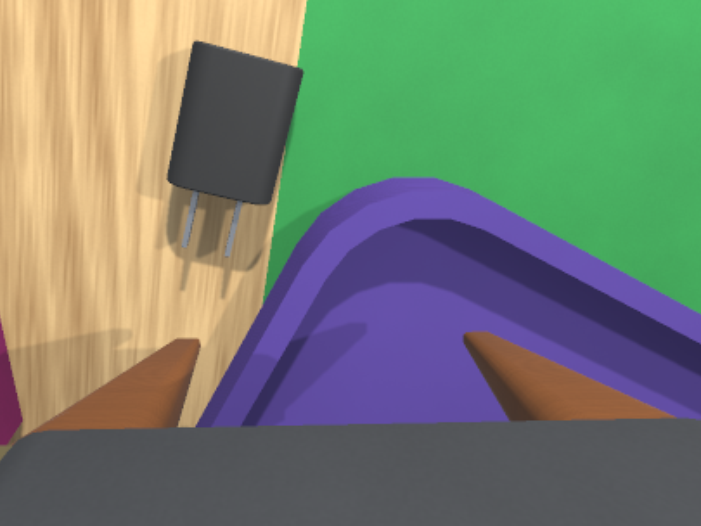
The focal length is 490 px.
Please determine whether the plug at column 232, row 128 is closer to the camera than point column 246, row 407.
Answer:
yes
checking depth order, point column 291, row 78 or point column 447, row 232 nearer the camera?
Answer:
point column 291, row 78
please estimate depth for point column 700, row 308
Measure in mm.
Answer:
194 millimeters
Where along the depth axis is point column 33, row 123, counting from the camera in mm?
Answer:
127 millimeters
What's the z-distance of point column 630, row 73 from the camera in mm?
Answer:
157 millimeters
